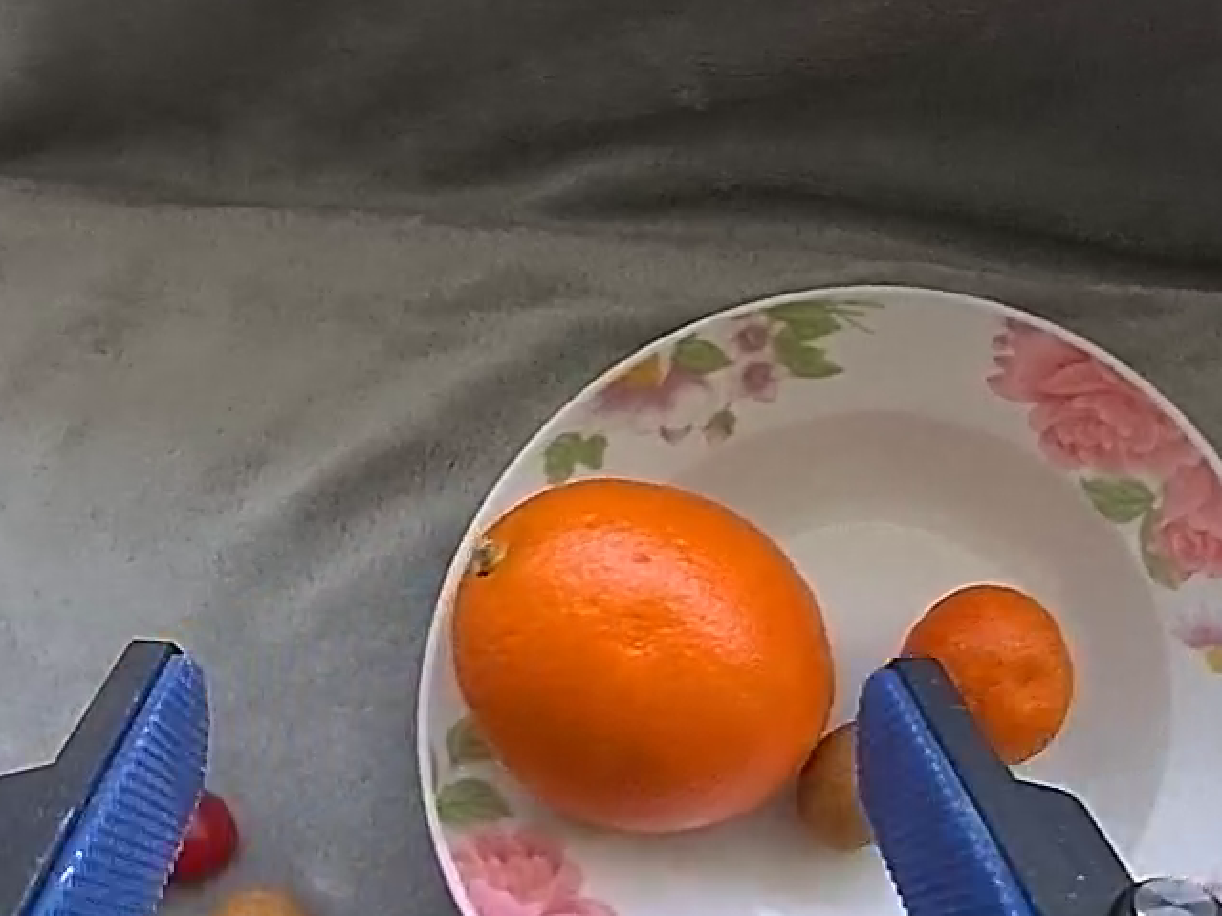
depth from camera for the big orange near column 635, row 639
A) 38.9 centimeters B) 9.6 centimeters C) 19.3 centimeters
C
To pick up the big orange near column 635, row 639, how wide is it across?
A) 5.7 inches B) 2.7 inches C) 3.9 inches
B
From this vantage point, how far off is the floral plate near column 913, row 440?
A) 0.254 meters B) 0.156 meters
A
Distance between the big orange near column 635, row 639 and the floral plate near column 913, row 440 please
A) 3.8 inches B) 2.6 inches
A
